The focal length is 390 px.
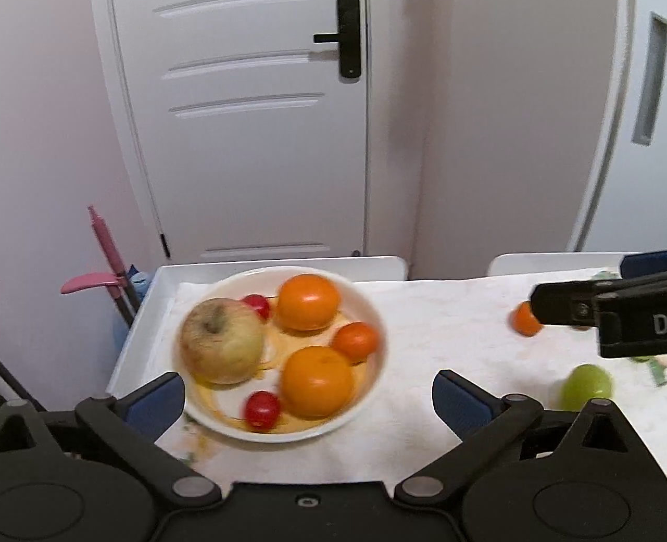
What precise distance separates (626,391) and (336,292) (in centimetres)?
32.1

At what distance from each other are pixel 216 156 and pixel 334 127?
389 mm

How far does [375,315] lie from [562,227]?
37.5cm

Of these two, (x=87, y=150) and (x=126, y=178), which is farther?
(x=126, y=178)

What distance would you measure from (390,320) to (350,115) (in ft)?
3.023

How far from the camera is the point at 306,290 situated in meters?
0.346

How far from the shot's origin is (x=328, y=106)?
111.8cm

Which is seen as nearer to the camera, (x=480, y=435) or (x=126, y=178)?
(x=480, y=435)

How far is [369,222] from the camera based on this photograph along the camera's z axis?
138.8cm

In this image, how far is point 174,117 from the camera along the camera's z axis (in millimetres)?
1089

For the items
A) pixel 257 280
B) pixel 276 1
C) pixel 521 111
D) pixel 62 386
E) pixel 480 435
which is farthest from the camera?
pixel 276 1

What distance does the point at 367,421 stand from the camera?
29.7 cm

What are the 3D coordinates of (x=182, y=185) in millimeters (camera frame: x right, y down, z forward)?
(-513, -297, 1238)

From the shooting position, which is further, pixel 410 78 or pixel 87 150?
pixel 410 78

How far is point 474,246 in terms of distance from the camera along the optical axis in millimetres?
895

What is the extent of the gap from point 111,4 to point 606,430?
1.348m

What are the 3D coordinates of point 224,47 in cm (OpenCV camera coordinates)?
(-30.8, -66.4, 97.5)

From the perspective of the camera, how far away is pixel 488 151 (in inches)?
30.01

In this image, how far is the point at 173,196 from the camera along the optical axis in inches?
49.41

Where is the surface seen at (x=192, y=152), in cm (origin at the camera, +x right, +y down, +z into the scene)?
(-45.6, -39.2, 117.1)

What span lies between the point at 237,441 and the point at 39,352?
709mm

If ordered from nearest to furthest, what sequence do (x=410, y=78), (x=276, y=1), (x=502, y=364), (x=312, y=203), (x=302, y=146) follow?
(x=502, y=364)
(x=276, y=1)
(x=410, y=78)
(x=302, y=146)
(x=312, y=203)

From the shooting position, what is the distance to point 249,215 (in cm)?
133.5
